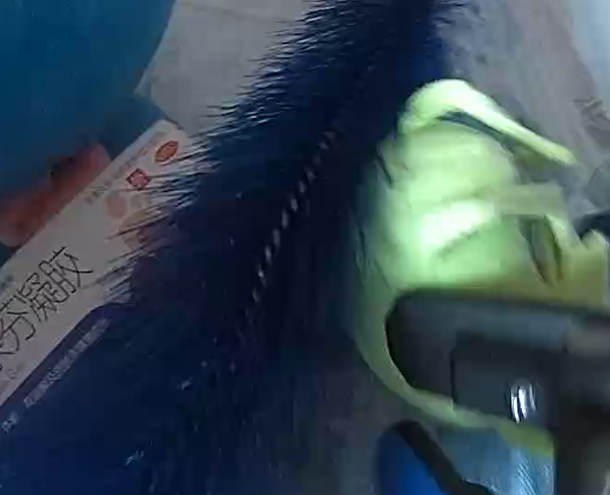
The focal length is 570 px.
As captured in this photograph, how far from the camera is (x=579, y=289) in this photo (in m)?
0.117

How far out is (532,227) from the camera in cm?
11.7

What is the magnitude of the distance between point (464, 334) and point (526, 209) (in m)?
0.035

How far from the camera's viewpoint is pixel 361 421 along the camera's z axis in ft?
0.514

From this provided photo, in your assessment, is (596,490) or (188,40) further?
(188,40)

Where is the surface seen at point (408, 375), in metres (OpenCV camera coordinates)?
(0.022, 0.026, 0.114)

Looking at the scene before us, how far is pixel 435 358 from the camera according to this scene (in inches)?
4.17

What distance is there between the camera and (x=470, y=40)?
0.249m

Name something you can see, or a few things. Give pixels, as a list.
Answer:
- long blue feather [195,330]
- white medicine box [39,321]

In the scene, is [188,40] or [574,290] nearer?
[574,290]

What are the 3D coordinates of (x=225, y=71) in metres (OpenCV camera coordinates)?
(-0.030, -0.071, 0.219)

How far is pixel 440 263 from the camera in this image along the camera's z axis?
11.6 centimetres

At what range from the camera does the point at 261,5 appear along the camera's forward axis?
0.242 m

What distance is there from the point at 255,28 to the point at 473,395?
19.1 cm

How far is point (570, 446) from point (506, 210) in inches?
2.28

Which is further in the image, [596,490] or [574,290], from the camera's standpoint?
[574,290]

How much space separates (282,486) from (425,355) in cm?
6.4

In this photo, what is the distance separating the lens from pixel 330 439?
0.153m
